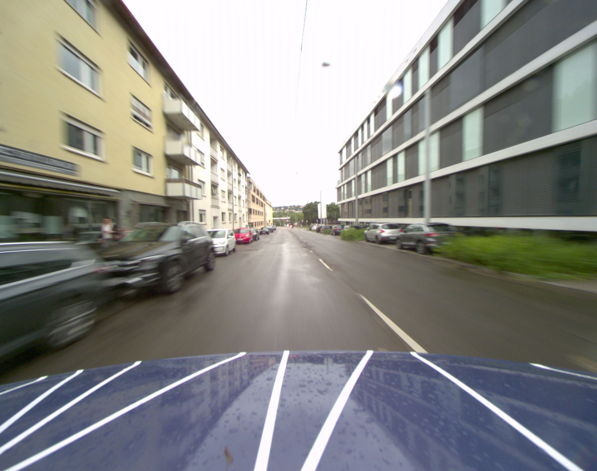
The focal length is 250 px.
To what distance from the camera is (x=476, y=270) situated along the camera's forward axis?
8903 millimetres

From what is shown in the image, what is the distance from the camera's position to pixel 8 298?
8.87 ft

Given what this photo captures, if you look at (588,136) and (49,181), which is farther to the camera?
(588,136)

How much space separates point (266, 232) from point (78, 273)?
4237 centimetres

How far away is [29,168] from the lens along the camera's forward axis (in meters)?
7.02

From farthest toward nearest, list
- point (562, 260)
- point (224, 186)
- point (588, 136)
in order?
point (224, 186) → point (588, 136) → point (562, 260)

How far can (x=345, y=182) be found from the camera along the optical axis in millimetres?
47505

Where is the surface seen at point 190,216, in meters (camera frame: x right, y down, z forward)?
(-8.89, -1.56, 19.77)

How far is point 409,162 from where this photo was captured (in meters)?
23.8

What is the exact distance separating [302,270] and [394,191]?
21442 mm

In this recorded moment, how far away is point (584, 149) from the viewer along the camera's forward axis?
10.1 metres

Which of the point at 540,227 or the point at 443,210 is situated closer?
the point at 540,227

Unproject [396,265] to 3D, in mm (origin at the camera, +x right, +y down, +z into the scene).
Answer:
(3797, 1171, 9992)

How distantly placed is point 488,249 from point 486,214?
7.39m

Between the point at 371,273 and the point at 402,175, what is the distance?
19.9 metres

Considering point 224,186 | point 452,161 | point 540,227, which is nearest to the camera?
point 540,227

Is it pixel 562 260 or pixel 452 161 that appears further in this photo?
pixel 452 161

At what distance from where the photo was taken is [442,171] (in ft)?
60.2

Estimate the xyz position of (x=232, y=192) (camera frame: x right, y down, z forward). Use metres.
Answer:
(-9.90, -6.40, 36.13)

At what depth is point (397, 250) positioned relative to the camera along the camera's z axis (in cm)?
1484

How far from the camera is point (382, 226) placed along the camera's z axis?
1859 cm

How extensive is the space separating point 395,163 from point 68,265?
91.5 ft

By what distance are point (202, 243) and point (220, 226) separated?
21.8 m
